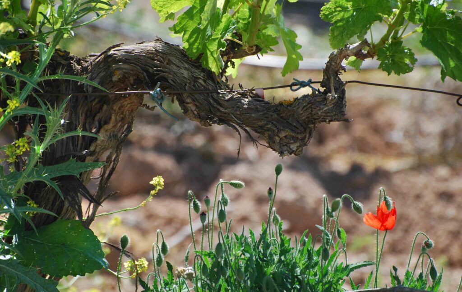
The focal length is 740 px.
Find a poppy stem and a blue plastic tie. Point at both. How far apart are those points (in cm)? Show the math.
Poppy stem: pixel (379, 257), depth ≈ 109.7 cm
Blue plastic tie: pixel (159, 99), depth ≈ 106.5 cm
Gap across the image ≈ 39.9 cm
Depth gap = 109.7 - 106.5 = 3.2 cm
Straight-line distance = √(gap across the image² + depth gap²) = √(39.9² + 3.2²) = 40.0 cm
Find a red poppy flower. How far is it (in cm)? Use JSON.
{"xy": [381, 218], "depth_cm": 110.5}
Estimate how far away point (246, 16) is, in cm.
110.5
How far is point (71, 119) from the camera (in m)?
1.098
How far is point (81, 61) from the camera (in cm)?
111.5
